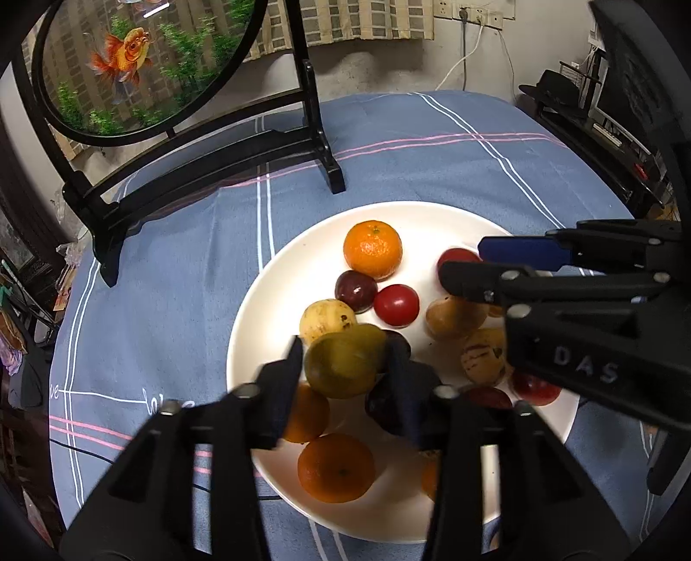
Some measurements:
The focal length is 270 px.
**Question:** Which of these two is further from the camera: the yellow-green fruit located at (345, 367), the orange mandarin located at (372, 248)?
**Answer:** That's the orange mandarin.

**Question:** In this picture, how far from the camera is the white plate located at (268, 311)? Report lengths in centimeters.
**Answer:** Maybe 18.9 centimeters.

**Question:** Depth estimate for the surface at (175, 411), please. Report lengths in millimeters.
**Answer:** It's 62 millimeters away.

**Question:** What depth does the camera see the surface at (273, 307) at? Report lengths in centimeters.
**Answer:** 19.2 centimeters or so.

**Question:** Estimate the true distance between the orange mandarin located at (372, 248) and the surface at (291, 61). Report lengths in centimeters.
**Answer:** 85.6 centimeters or so.

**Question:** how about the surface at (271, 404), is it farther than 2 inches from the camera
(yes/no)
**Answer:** yes

